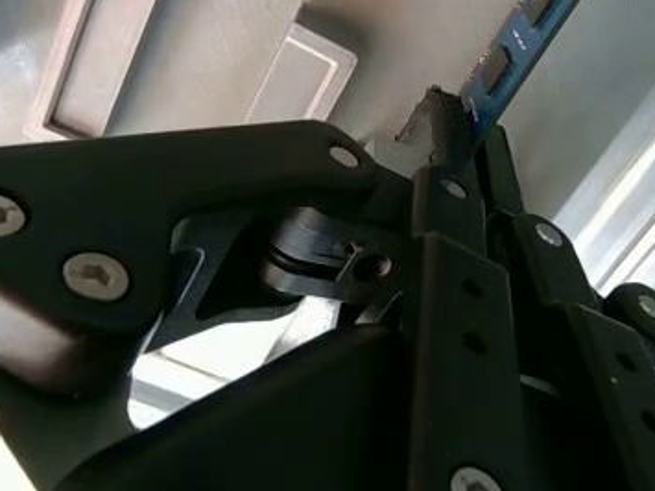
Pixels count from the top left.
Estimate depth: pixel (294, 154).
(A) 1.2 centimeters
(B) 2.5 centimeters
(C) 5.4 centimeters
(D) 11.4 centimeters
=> D
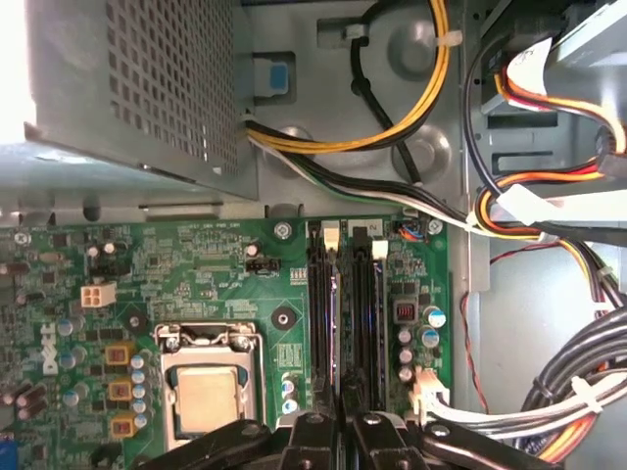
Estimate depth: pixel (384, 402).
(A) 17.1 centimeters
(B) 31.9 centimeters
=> A
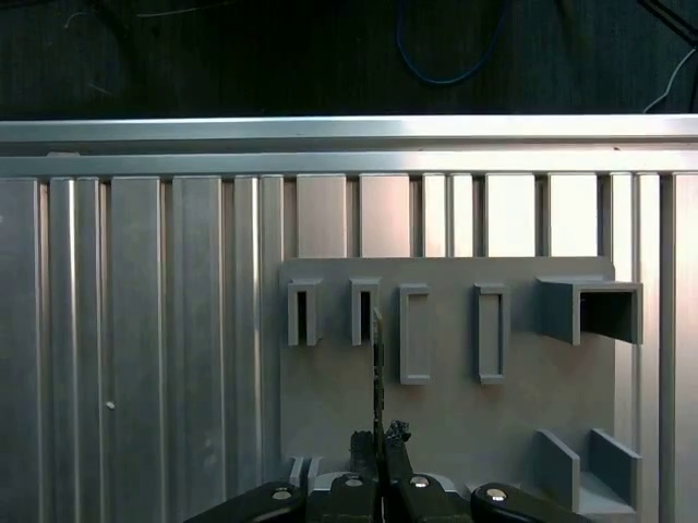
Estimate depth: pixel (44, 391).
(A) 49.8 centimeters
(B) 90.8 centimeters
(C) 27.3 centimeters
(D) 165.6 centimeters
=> C
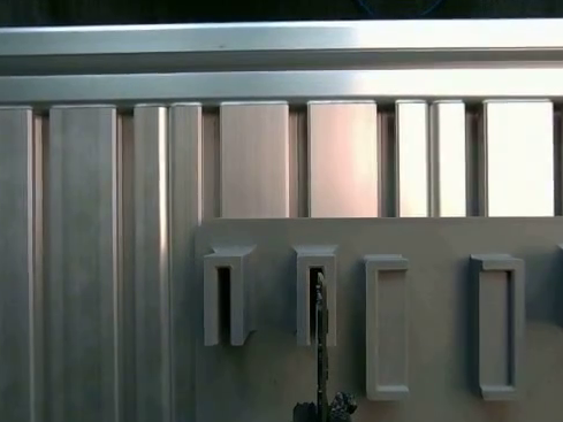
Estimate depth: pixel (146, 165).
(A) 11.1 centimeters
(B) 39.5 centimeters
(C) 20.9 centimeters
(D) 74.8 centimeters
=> C
